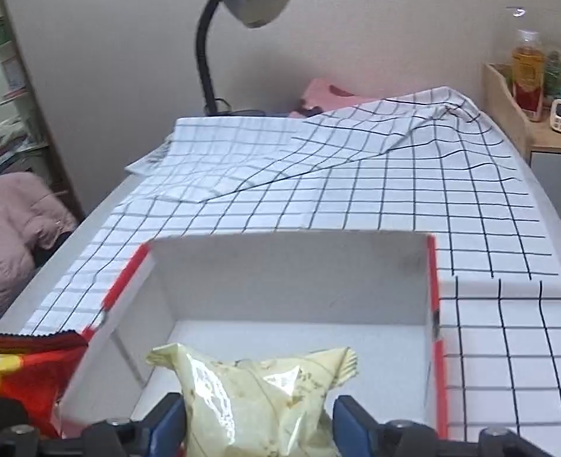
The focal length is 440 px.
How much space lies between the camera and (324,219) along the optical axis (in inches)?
24.09

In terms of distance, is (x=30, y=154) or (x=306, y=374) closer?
(x=306, y=374)

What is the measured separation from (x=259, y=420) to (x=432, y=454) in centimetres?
6.4

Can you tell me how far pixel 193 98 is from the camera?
3.688ft

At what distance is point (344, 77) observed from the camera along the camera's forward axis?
102.5cm

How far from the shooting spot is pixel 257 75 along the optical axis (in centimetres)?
106.3

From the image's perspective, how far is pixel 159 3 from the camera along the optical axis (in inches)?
39.07

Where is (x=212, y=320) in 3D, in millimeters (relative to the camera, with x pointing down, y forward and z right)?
(99, 466, -74)

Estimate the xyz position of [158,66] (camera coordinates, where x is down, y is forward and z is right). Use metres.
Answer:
(-0.441, 1.087, -0.315)

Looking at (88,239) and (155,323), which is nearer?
(155,323)

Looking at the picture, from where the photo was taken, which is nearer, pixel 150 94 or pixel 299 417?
pixel 299 417

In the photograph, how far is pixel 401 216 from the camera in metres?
0.589

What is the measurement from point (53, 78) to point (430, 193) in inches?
44.04

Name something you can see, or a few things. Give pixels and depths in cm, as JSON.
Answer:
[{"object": "pale crinkled packet", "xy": [259, 418], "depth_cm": 12.6}, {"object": "red-walled white cardboard box", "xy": [301, 283], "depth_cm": 41.6}]

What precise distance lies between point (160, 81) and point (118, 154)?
0.283m

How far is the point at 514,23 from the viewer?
78.0 centimetres

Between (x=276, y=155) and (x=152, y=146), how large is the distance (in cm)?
55.1

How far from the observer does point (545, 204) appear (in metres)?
0.560
